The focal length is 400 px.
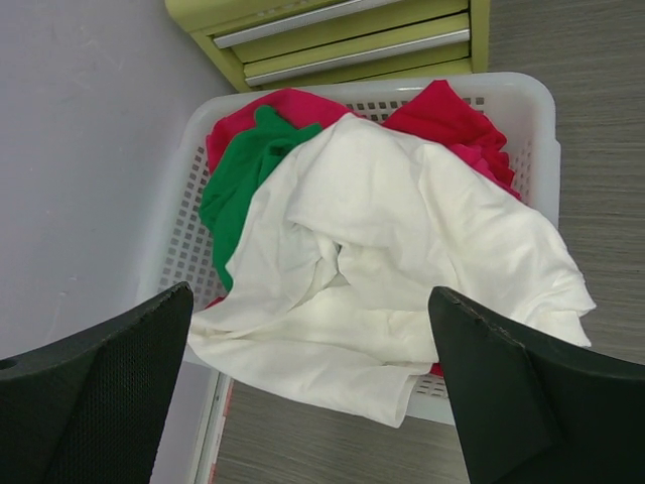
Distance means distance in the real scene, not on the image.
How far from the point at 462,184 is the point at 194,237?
27.9cm

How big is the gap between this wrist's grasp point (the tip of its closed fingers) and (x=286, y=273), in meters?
0.166

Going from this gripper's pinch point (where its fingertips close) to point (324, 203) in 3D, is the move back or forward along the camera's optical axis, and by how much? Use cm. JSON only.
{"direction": "forward", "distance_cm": 11.5}

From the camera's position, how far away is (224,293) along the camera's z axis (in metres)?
0.449

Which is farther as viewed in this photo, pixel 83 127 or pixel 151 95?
pixel 151 95

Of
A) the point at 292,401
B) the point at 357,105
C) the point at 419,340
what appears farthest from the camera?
the point at 292,401

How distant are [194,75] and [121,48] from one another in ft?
0.299

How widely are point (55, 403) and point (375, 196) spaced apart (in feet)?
0.712

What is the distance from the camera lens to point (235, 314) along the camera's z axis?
1.054 feet

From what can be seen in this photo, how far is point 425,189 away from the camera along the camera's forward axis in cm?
28.1

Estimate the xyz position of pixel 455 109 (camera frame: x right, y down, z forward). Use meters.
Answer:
(0.107, -0.110, 0.321)

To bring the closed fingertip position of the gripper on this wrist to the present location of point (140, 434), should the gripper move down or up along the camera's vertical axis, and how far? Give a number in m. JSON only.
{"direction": "down", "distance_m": 0.032}

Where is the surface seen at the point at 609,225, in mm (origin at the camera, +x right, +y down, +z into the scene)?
(252, -17, 345)

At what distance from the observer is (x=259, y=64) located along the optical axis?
43.8 centimetres

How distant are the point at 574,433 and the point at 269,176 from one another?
0.277 m

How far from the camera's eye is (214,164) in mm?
420

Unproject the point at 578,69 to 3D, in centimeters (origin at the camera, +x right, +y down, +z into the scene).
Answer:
(25.7, -17.6, 39.4)

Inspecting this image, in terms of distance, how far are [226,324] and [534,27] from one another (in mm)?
441

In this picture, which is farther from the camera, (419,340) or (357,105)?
(357,105)

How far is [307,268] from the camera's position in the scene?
12.16 inches

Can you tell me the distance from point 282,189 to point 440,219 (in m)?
0.120

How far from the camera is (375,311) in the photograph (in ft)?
0.987

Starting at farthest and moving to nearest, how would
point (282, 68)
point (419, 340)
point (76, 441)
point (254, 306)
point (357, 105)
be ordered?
point (282, 68) > point (357, 105) > point (254, 306) > point (419, 340) > point (76, 441)

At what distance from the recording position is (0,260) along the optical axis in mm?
272

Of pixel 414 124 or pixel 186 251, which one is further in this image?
pixel 186 251

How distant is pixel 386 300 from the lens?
0.274 meters

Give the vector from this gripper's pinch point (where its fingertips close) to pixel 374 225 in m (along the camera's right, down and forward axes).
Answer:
(0.036, -0.030, 0.106)
